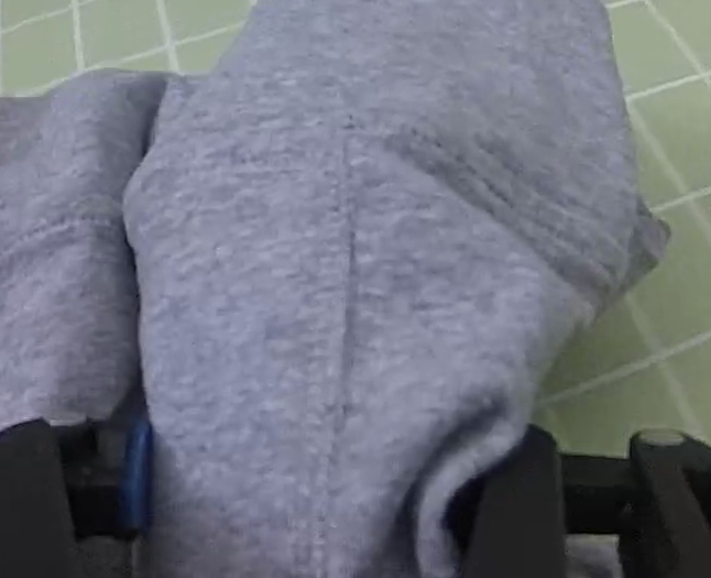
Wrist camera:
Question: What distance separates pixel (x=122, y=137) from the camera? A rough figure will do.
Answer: 6 in.

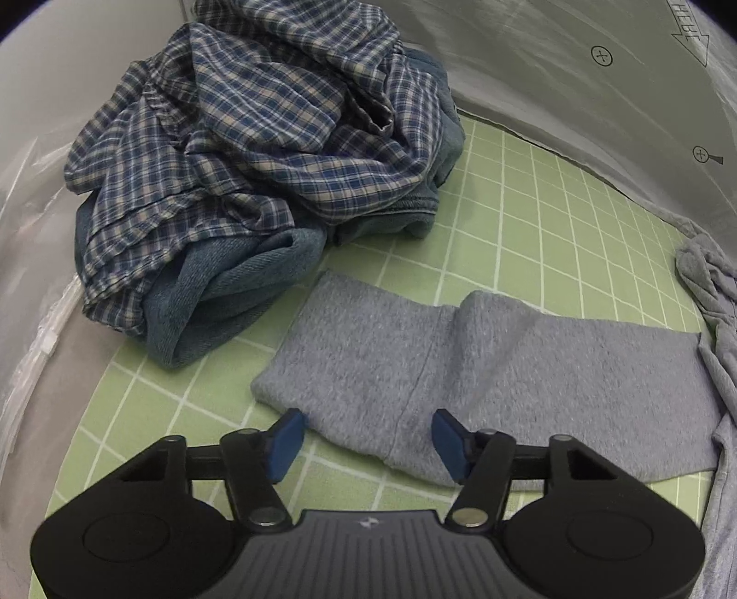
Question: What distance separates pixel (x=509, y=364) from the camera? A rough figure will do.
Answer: 8 in.

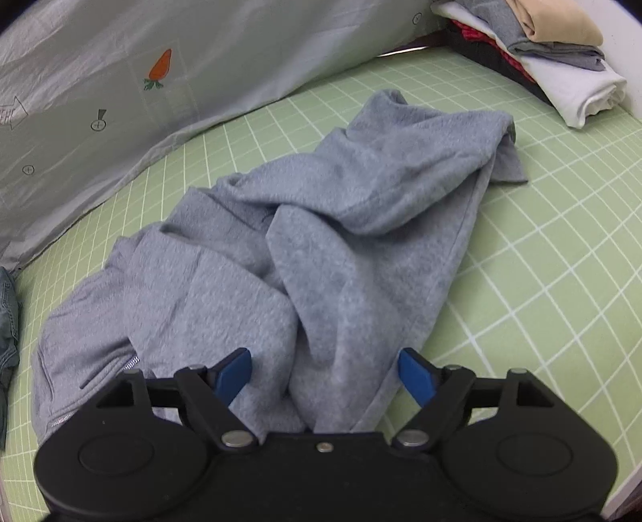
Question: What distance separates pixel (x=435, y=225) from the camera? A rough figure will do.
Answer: 8 in.

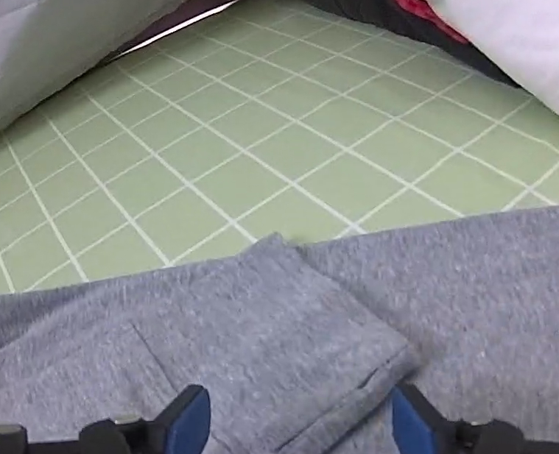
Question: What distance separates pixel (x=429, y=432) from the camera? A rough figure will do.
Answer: 4 in.

